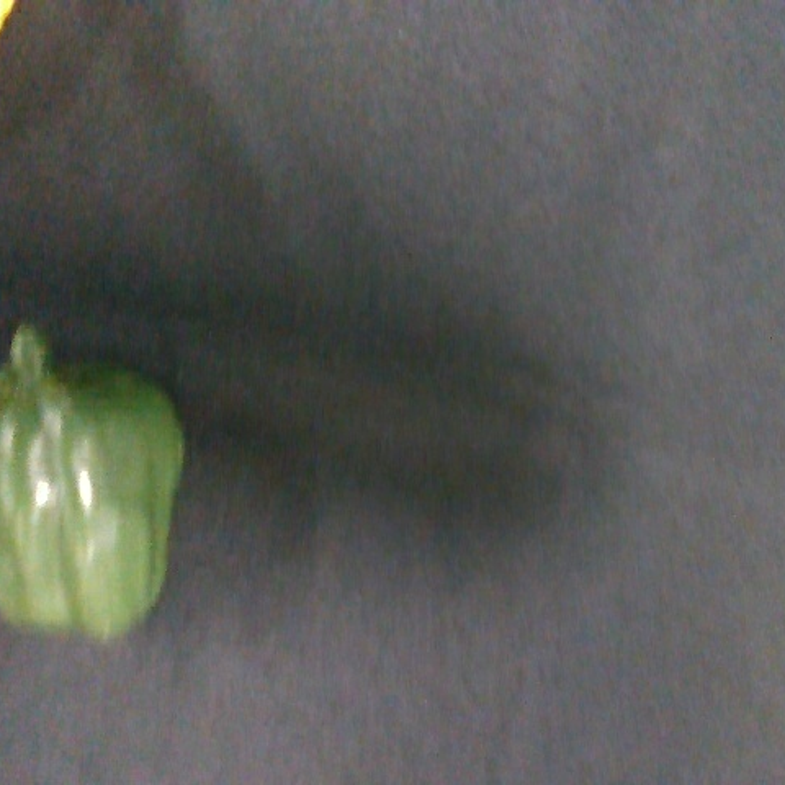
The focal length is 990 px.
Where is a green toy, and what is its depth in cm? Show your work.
Location: (71, 453)
Opposite edges: (37, 628), (79, 366)
Apparent span = √((79 − 37)² + (628 − 366)²) = 265 px
Actual span ≈ 5.4 cm
Distance from the camera = focal length × actual span ÷ apparent span = 990 × 5.4 ÷ 265 = 20.2 cm
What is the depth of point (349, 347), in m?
0.231
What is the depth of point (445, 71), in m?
0.229
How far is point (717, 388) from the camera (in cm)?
22.9
